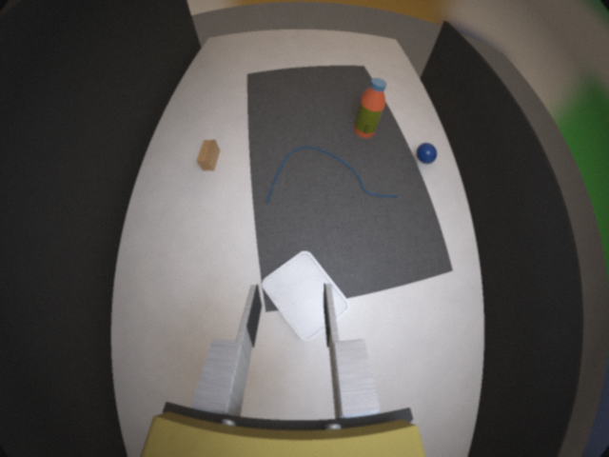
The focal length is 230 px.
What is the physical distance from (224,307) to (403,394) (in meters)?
0.361

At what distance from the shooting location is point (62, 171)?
0.841 ft

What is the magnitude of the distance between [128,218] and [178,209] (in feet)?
0.455

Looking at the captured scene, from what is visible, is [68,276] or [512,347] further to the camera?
[512,347]

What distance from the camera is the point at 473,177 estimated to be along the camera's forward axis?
61.8 cm

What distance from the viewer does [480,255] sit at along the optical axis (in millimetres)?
590

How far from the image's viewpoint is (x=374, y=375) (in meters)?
0.333

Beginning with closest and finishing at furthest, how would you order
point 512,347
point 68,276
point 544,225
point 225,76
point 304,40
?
point 68,276, point 544,225, point 512,347, point 225,76, point 304,40

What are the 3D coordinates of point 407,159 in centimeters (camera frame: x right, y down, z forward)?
(23.2, -15.5, 47.2)

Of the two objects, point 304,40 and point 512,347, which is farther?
point 304,40

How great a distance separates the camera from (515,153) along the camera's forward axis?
1.368ft

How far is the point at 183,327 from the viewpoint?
35.4 cm

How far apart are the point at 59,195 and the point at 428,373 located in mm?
765

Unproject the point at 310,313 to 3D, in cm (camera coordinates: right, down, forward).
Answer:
(1.0, 14.0, 36.5)

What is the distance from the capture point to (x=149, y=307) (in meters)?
0.362

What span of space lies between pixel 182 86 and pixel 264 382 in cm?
81.0

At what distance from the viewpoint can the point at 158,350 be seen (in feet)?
1.100
